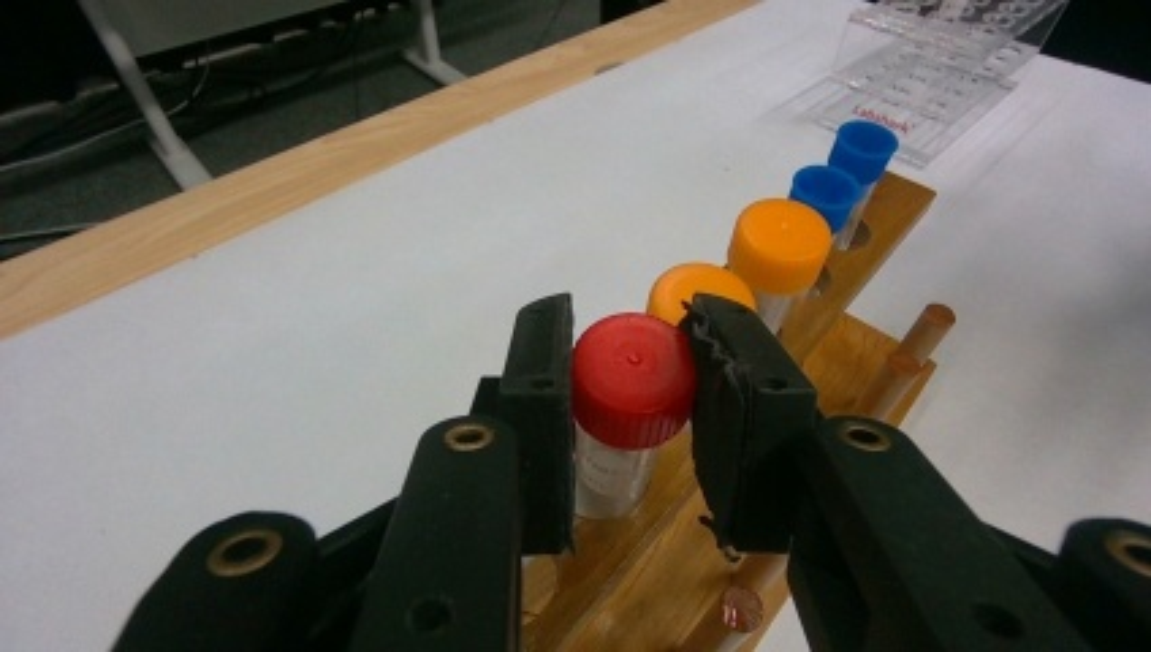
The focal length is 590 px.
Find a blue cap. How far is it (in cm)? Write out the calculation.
Pixel: (864, 145)
Opposite edges: (836, 133), (887, 164)
Apparent size = sqrt((887 - 836)^2 + (164 - 133)^2) = 60 px
Real size ≈ 1.6 cm
Depth = focal length * real size / apparent size = 590 * 1.6 / 60 = 15.7 cm
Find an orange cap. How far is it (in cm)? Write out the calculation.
Pixel: (780, 237)
Opposite edges: (732, 234), (825, 258)
Apparent size = sqrt((825 - 732)^2 + (258 - 234)^2) = 96 px
Real size ≈ 2.0 cm
Depth = focal length * real size / apparent size = 590 * 2.0 / 96 = 12.3 cm
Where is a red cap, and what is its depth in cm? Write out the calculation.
Pixel: (633, 370)
Opposite edges: (633, 313), (633, 449)
Apparent size = 449 - 313 = 136 px
Real size ≈ 2.1 cm
Depth = focal length * real size / apparent size = 590 * 2.1 / 136 = 9.1 cm
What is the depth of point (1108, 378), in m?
0.260
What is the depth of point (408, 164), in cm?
36.5
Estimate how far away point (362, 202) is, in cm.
33.9
